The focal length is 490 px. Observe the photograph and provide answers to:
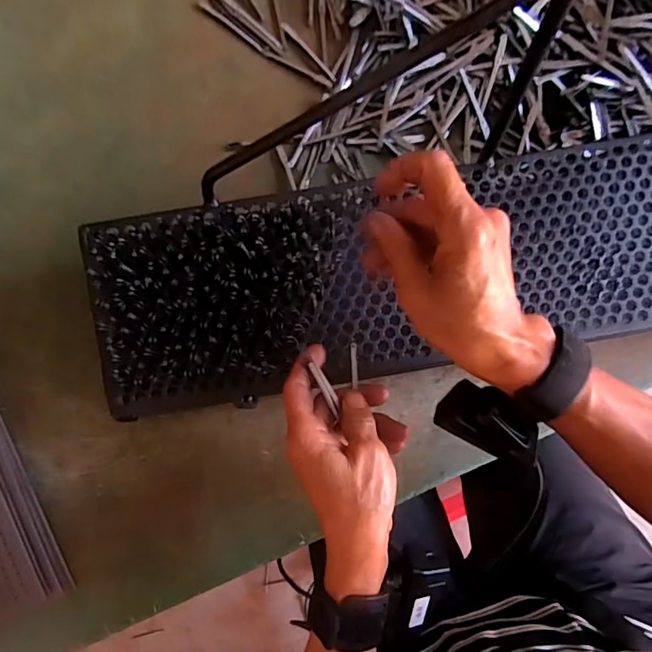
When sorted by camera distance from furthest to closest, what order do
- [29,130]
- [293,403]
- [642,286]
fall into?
1. [29,130]
2. [642,286]
3. [293,403]

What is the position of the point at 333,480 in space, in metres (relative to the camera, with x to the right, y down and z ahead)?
(0.006, 0.093, 0.279)

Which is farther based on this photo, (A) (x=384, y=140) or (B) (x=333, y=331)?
(A) (x=384, y=140)

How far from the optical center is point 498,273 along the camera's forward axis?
0.264m

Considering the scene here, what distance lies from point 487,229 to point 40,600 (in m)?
0.435

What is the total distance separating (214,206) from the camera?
39.8cm

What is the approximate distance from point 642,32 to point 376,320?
30.8 centimetres

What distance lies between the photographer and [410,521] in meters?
0.458

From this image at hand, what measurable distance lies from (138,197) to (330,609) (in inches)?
14.98

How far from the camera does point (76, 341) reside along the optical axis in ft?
1.494

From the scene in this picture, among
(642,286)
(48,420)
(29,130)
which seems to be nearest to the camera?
(642,286)

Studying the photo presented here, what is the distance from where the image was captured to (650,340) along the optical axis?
1.354ft

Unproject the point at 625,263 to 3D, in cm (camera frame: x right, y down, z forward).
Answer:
(22.6, -4.4, 36.6)

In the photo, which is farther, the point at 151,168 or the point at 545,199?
the point at 151,168

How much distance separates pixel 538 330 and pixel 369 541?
6.25 inches

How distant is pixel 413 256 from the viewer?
0.289m

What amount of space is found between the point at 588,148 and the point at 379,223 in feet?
0.654

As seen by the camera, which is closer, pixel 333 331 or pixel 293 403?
pixel 293 403

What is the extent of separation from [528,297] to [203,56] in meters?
0.354

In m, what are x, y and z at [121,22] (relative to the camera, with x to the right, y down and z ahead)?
(-0.173, -0.253, 0.509)

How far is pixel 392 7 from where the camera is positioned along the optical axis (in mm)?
467

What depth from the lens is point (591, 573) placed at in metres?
0.390

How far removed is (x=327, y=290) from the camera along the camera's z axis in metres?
0.379
